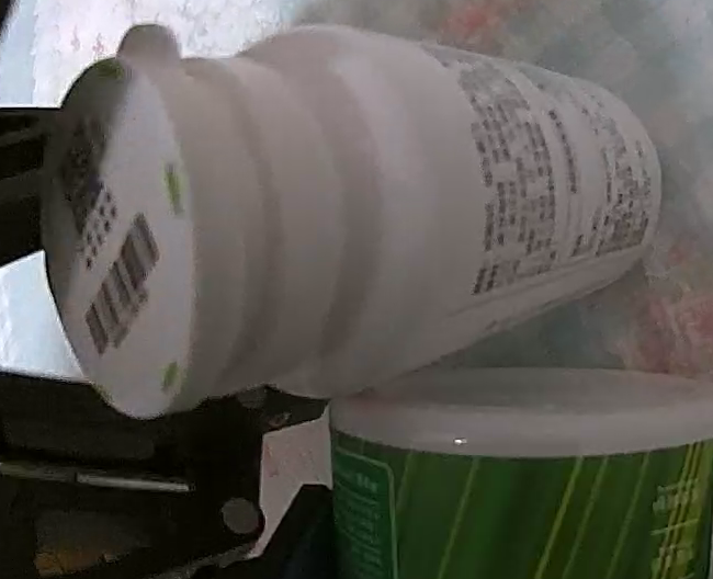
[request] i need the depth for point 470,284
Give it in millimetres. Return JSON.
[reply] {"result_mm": 83}
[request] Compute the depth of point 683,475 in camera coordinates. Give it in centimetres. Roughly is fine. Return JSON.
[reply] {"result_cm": 8}
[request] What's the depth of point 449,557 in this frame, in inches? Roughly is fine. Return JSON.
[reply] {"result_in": 3}
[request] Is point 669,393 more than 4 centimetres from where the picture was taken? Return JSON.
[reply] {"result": true}
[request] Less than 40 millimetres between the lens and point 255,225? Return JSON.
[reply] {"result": false}
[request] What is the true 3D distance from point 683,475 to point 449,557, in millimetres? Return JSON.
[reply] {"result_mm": 32}
